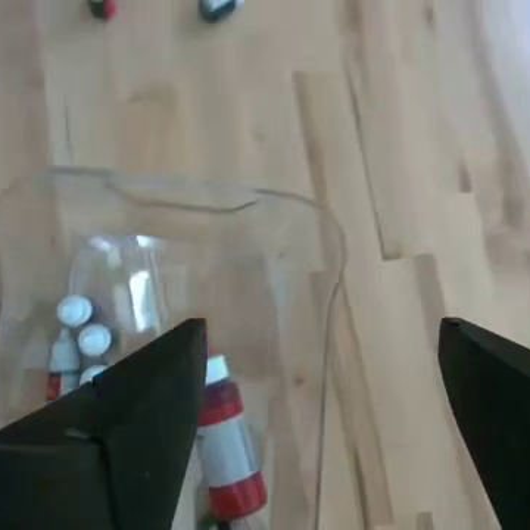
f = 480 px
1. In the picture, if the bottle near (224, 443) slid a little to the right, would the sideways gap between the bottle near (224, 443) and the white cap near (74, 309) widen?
yes
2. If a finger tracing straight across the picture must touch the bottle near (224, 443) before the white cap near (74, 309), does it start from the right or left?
right
